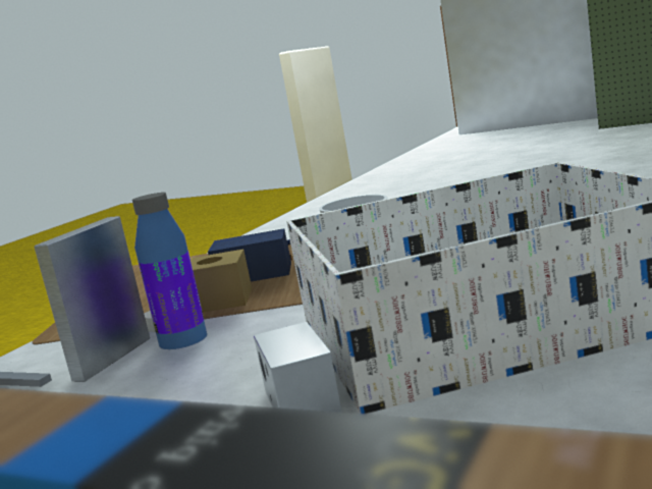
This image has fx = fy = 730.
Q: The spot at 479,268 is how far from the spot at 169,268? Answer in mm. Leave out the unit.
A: 292
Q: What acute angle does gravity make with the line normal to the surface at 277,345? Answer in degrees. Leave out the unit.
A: 0
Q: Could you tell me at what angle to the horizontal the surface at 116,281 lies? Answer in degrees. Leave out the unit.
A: 90
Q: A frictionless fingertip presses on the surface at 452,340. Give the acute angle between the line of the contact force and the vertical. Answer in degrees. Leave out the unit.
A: 90
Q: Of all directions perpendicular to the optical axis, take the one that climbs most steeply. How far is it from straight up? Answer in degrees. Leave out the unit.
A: 13
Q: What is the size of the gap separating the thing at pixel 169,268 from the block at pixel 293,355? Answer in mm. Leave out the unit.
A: 149
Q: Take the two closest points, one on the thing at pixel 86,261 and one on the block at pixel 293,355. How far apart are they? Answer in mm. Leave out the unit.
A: 180
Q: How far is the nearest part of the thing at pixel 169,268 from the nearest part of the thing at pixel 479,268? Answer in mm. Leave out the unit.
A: 93
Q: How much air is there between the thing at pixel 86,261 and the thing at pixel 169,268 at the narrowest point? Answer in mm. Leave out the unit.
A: 18
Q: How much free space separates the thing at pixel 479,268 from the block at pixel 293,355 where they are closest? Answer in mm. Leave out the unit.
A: 11
